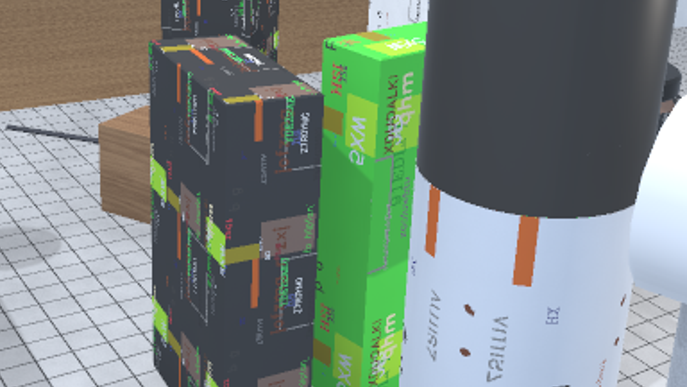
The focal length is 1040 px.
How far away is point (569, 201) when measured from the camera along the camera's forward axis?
349 millimetres

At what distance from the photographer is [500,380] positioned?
379 millimetres

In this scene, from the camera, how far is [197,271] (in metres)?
0.46

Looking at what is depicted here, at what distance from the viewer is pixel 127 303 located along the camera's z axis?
0.60 metres

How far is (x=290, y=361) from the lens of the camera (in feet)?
1.52

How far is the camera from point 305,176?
1.412ft
